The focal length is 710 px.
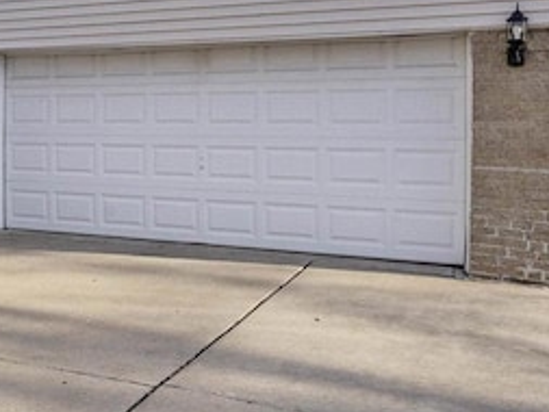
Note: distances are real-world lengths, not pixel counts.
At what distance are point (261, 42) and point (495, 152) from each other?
8.05ft

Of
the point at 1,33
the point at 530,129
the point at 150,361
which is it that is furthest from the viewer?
the point at 1,33

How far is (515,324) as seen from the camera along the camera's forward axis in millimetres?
5325

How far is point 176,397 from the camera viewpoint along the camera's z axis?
372cm

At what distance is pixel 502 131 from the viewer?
639cm

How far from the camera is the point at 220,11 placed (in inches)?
278

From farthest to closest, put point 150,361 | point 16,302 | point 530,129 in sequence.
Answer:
point 530,129 > point 16,302 > point 150,361

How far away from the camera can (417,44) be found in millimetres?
6744

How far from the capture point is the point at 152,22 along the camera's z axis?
731 cm

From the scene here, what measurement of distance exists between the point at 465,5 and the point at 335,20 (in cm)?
118

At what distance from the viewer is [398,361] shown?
444 cm

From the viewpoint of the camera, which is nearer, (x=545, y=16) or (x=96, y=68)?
(x=545, y=16)

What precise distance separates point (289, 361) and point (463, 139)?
3.22m

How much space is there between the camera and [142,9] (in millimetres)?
7332

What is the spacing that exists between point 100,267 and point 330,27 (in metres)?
3.15

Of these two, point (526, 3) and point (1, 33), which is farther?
point (1, 33)

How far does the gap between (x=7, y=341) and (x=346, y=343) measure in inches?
84.4

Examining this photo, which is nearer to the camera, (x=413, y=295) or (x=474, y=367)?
(x=474, y=367)

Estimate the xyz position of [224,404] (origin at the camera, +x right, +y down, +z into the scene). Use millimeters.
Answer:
(-263, 972, 3674)

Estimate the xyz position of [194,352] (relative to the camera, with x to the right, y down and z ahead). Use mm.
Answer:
(-501, 872, 4417)

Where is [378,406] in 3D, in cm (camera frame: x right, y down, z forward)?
(50, 98, 375)

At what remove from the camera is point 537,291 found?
20.7 feet

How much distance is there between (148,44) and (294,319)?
366 centimetres
